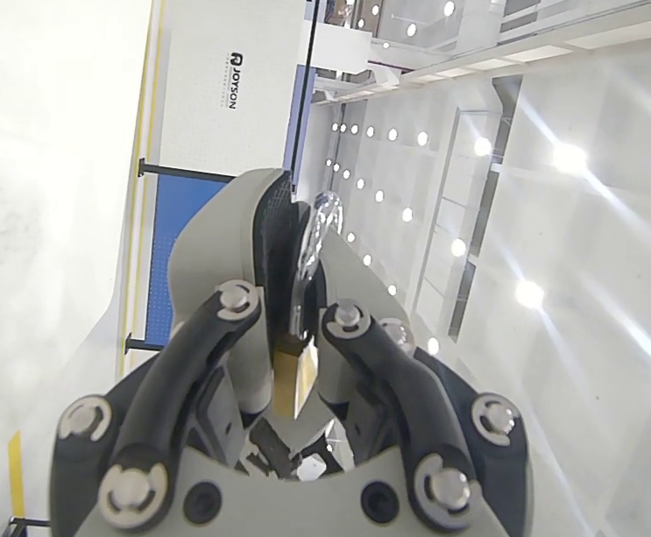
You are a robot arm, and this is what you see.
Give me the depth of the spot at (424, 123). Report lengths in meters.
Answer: 9.08m
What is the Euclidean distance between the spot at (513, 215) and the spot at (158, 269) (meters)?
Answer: 6.97m
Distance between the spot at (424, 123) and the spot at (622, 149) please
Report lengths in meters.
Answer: 3.77m
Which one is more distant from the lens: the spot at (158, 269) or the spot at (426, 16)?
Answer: the spot at (426, 16)
